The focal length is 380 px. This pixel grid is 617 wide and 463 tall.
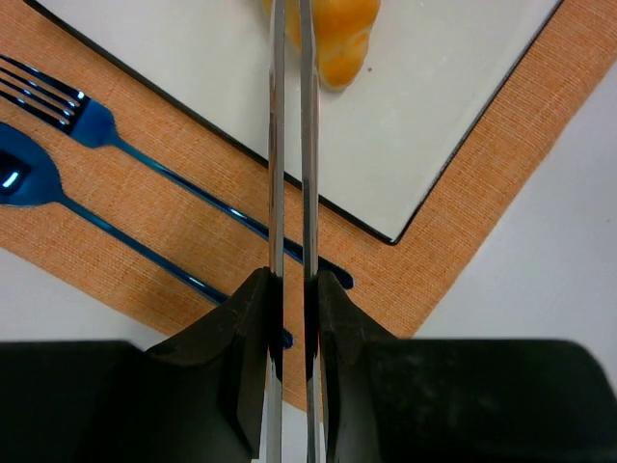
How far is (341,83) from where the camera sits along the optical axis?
0.181 m

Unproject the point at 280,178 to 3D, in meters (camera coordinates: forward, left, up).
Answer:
(0.201, 0.017, 0.028)

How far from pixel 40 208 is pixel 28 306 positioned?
2.38 inches

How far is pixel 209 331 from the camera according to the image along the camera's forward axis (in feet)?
0.283

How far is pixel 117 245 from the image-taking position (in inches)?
8.21

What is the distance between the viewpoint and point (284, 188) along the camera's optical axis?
0.689 ft

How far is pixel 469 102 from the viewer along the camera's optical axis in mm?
199

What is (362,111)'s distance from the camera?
0.196 metres

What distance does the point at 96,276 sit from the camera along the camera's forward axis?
0.210 meters

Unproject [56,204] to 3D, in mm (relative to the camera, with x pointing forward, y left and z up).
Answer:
(203, 138, 15)

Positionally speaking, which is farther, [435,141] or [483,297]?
[483,297]

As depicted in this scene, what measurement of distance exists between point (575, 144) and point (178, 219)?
0.243 meters

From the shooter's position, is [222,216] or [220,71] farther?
[222,216]

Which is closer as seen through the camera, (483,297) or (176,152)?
(176,152)

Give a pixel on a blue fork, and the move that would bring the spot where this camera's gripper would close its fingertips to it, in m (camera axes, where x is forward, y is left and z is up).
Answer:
[87,116], offset (0.045, 0.110, 0.079)

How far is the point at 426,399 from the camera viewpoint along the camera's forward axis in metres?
0.031

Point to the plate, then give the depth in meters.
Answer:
[434, 106], 0.198 meters

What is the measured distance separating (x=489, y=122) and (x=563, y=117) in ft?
0.140

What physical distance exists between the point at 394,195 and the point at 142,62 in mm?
143
